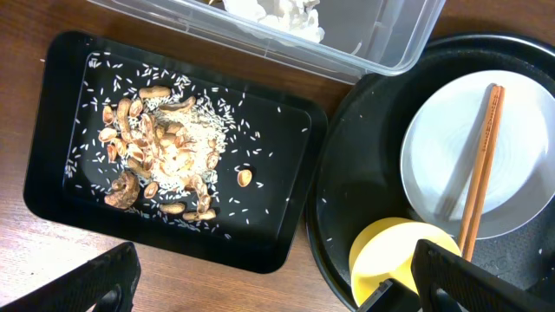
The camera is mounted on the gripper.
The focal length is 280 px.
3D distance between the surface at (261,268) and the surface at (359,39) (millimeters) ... 269
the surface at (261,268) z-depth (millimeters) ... 305
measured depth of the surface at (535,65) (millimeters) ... 307
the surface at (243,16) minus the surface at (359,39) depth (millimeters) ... -70
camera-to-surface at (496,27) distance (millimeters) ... 308
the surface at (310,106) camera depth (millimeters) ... 293
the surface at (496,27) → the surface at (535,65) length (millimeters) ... 60
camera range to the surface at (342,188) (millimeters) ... 325
